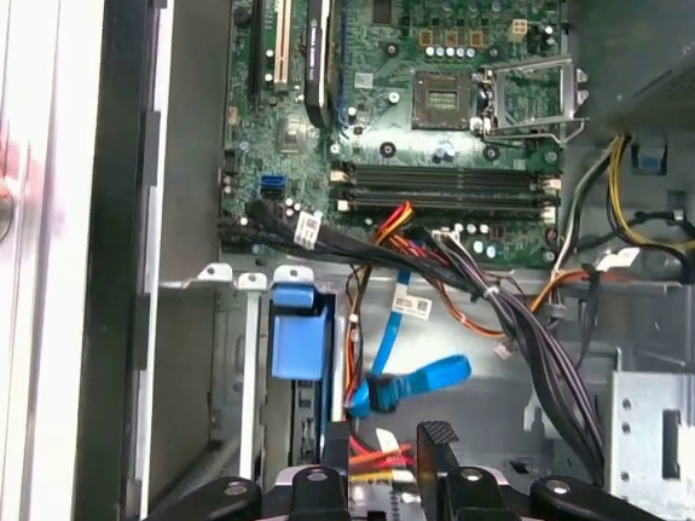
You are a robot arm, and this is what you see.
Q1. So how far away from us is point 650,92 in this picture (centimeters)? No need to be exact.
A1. about 26 cm

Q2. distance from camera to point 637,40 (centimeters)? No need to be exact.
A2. about 27 cm

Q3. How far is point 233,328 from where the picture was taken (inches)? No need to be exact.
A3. about 15 in

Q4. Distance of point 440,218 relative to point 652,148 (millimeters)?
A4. about 173 mm

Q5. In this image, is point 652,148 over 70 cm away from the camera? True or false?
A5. false

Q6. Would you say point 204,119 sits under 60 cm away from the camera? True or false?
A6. true

